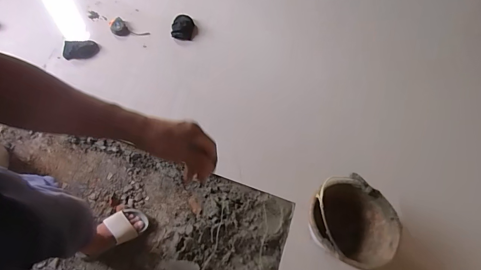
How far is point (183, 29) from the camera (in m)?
1.44
